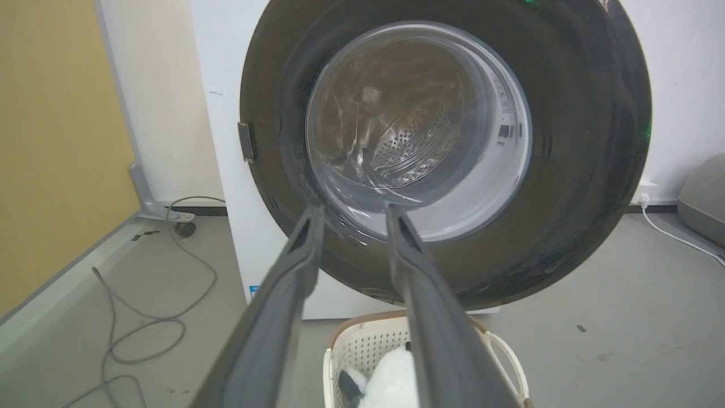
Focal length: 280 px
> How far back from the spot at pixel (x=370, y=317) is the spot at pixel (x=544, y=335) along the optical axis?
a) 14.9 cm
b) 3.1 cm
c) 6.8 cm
a) 14.9 cm
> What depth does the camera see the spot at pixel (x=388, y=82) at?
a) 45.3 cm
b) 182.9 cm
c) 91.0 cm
a) 45.3 cm
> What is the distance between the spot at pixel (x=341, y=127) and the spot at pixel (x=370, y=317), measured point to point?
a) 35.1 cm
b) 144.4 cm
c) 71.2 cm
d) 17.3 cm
a) 35.1 cm
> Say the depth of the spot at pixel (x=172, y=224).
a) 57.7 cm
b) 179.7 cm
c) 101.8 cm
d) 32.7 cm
c) 101.8 cm
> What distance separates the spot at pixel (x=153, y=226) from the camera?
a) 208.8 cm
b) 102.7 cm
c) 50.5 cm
b) 102.7 cm
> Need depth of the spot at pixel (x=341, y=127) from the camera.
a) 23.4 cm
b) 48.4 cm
b) 48.4 cm
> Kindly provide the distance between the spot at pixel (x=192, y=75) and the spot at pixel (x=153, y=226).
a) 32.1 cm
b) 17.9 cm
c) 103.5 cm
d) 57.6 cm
d) 57.6 cm
